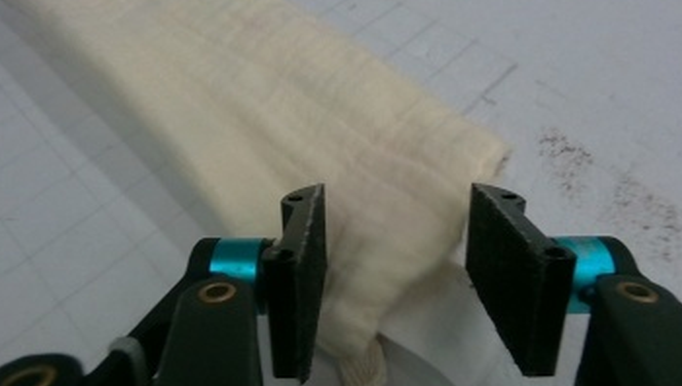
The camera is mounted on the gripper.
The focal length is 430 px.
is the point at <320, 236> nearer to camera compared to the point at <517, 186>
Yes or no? yes
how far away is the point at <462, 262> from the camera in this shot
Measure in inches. 4.0 in from the camera.
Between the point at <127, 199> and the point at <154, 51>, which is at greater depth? I'd go with the point at <154, 51>.
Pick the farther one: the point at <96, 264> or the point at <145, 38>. Probably the point at <145, 38>.
